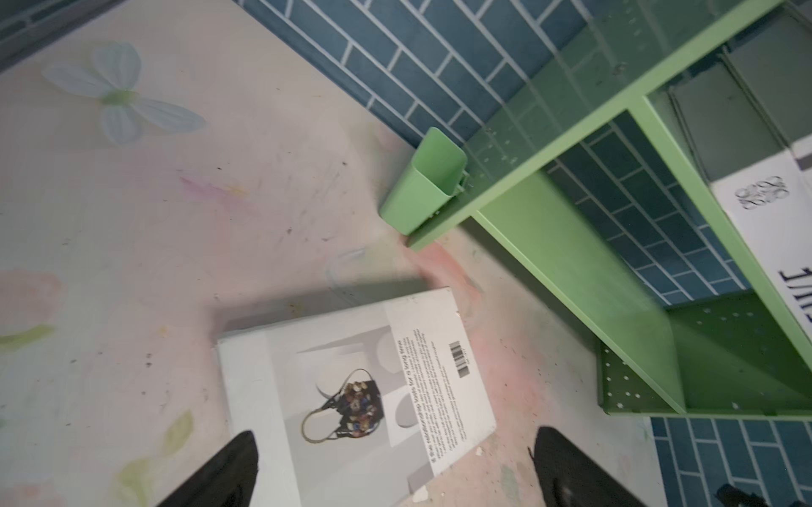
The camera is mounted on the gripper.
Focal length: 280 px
Q: Up or down in the image: which way must the white butterfly move to reach the cover at 356,389?
A: Down
Q: What horizontal direction, left or right, takes the white butterfly to the cover at 356,389 in this picture?
A: Right
